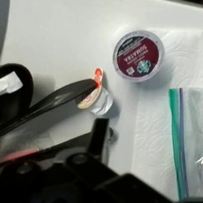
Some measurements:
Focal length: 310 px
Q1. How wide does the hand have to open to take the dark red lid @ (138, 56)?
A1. 4.8 cm

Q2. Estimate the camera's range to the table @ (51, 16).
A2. 29.4 cm

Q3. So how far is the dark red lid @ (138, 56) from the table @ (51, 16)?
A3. 9.2 cm

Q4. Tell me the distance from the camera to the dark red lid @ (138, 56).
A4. 29.4 cm

